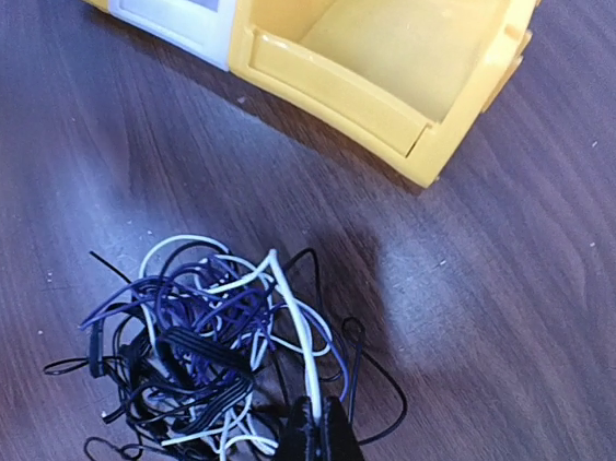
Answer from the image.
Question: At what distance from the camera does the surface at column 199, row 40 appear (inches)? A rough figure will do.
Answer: about 7 inches

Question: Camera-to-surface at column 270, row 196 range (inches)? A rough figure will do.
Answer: about 8 inches

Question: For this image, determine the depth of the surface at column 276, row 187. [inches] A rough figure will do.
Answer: about 8 inches

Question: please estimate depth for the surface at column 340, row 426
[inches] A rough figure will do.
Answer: about 3 inches

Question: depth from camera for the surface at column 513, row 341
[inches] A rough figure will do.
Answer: about 7 inches

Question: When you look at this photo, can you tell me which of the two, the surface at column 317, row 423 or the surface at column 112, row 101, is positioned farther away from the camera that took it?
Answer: the surface at column 112, row 101

